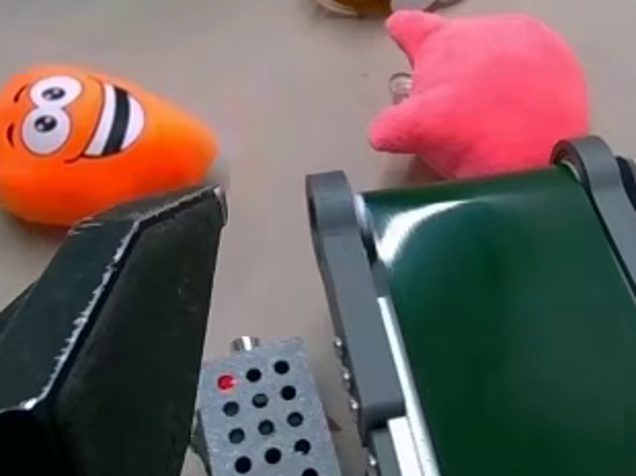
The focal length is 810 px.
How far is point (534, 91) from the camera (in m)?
0.35
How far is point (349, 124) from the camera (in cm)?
37.5
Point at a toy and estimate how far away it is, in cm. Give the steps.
Pixel: (497, 95)
Edge pixels: (408, 93), (584, 100)
Size in pixels = sqrt((584 - 408)**2 + (100 - 93)**2) = 176 px
Real size ~ 7.9 cm
Depth = focal length * real size / size in pixels = 810 * 7.9 / 176 = 36.4 cm
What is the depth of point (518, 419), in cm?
23.7
